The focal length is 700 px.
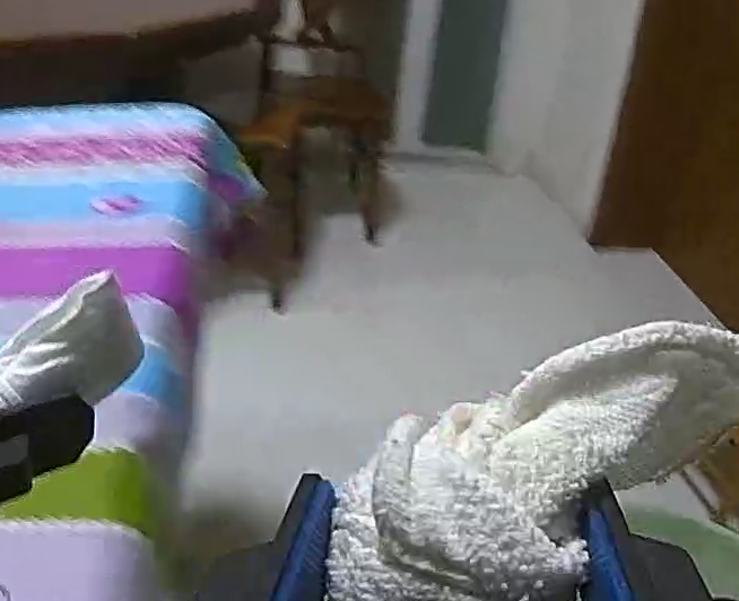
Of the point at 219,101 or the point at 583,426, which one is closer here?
the point at 583,426

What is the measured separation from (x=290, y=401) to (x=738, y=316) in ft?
3.888

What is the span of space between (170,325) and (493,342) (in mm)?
1265

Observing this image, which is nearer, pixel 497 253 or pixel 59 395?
pixel 59 395

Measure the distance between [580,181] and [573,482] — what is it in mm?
2205

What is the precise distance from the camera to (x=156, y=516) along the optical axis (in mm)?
296

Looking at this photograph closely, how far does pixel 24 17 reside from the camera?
1.220 meters

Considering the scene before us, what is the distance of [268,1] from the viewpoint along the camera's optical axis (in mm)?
1409

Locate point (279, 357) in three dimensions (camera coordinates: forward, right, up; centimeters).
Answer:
(149.5, -19.5, -12.2)

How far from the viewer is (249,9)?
130.0 centimetres

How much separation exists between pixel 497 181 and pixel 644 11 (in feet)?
2.937

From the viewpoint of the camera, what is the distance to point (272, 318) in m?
1.613

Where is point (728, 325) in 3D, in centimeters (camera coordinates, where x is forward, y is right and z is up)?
(171.3, 97.3, -6.4)

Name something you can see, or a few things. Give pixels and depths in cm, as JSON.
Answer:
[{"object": "towel", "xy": [494, 517], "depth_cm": 10.1}]

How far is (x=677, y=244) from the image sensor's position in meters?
1.943

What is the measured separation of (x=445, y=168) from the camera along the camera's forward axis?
253.1 cm

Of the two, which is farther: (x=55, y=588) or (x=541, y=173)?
(x=541, y=173)

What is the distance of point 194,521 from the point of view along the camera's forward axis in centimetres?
109.9
